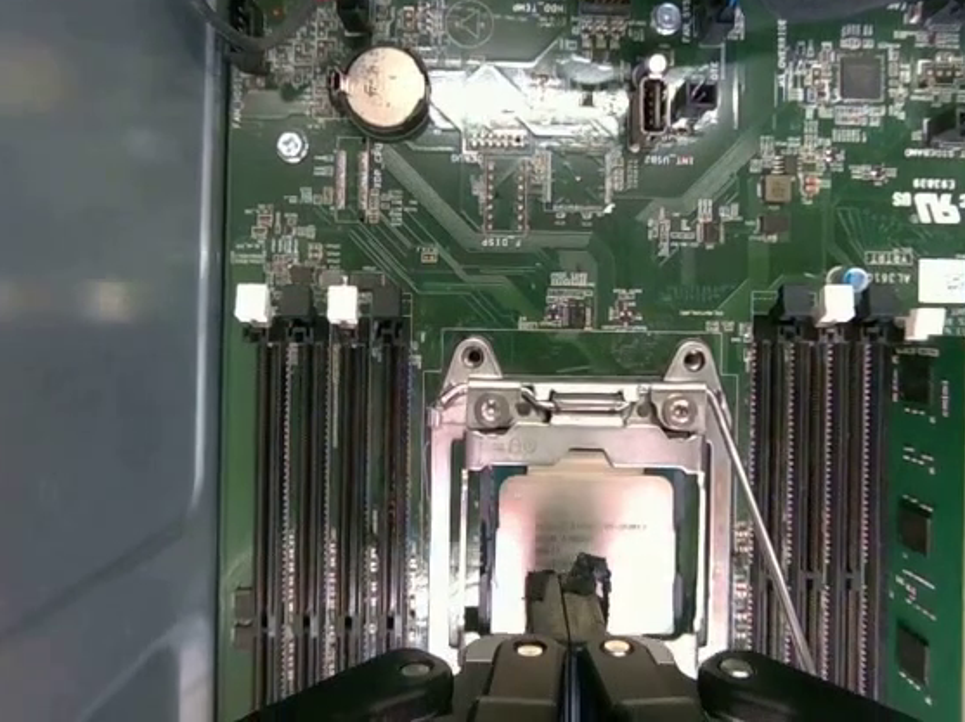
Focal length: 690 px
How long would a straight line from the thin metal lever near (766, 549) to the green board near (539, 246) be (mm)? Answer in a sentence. It's about 96 mm.
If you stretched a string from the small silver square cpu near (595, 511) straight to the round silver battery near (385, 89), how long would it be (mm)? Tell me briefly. Just about 115 mm.
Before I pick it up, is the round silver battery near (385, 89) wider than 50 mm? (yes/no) No.
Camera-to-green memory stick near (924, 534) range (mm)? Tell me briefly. Roughly 156 mm.
